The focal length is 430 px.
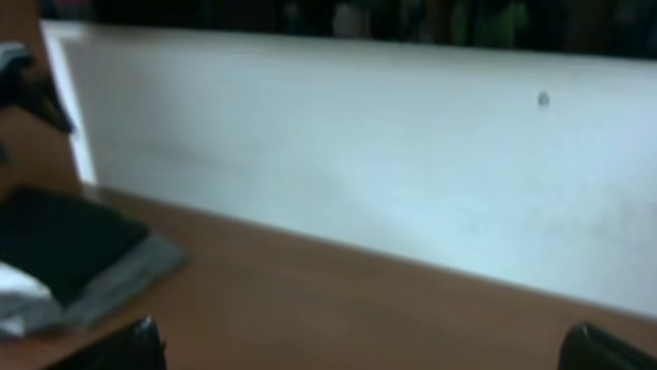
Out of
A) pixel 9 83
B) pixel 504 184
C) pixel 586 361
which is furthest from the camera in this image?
pixel 504 184

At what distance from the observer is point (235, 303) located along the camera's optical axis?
71.2 cm

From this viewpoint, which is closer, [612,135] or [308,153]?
[612,135]

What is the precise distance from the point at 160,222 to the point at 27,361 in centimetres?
40.5

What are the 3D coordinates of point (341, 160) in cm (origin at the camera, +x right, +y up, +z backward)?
(2.6, 4.7, -81.6)

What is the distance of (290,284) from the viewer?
29.82 inches

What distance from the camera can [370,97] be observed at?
749 mm

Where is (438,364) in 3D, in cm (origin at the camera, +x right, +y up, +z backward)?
(15.4, -24.9, -58.5)

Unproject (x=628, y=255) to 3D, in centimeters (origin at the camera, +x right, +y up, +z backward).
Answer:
(48.1, -11.3, -64.6)

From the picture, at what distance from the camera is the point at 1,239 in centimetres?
68.5

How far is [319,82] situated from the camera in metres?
0.78

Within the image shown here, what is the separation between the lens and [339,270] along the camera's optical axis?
0.80 m

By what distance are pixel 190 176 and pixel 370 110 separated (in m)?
0.47

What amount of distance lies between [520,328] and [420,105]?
393mm

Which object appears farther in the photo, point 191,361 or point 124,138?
point 124,138

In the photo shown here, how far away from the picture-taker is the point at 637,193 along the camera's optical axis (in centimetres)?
61.1

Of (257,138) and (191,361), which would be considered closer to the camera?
(191,361)

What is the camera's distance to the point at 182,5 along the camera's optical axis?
922mm

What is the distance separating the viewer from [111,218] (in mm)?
788

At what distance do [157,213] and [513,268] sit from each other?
0.78 m

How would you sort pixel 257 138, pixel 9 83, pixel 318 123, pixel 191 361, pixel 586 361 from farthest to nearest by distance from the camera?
pixel 257 138
pixel 318 123
pixel 191 361
pixel 9 83
pixel 586 361

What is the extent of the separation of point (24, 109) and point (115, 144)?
0.58 metres

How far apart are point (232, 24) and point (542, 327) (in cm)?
80.1
